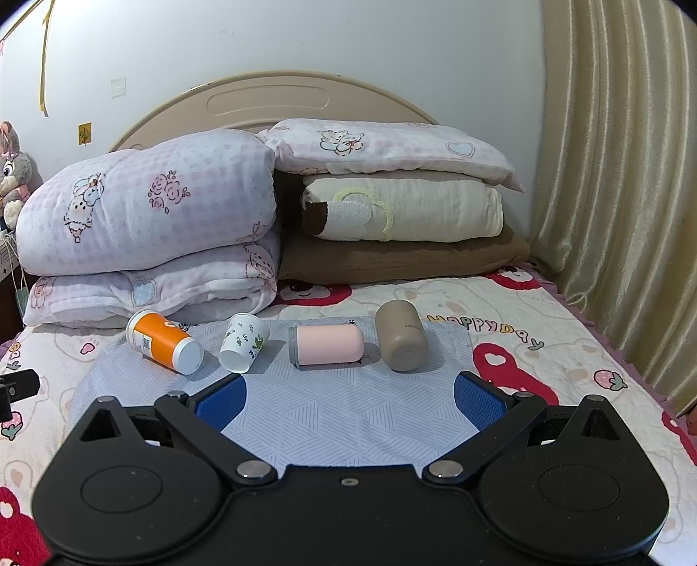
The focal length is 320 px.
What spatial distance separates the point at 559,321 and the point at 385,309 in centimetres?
43.7

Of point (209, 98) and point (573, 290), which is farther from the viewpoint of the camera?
point (573, 290)

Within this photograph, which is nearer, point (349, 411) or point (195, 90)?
point (349, 411)

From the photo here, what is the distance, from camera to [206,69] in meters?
0.808

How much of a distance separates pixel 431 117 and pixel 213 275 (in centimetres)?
88.6

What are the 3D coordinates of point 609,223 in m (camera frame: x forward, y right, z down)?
(0.797, 0.869, -0.263)

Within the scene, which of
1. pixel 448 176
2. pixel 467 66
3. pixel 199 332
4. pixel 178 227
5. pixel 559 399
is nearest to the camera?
pixel 559 399

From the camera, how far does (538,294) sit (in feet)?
2.373

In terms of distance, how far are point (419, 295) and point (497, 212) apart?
0.286 meters

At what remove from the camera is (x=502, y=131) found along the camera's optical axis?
1060mm

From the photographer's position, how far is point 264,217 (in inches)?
22.93

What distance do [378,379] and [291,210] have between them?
0.476 metres

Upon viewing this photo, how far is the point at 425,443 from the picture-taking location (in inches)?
14.81

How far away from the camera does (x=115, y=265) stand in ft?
1.705

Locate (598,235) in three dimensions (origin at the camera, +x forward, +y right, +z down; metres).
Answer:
(0.851, 0.859, -0.229)

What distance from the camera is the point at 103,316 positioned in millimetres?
541

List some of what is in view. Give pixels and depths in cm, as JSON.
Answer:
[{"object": "pale blue mat", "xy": [349, 418], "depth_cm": 41.6}, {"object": "white leaf-print paper cup", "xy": [243, 342], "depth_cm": 46.8}, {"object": "pink cup", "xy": [327, 345], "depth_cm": 48.1}, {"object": "taupe cup", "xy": [401, 342], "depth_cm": 46.3}, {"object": "orange cup", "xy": [164, 342], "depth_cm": 44.4}]

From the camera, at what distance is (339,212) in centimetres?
64.9
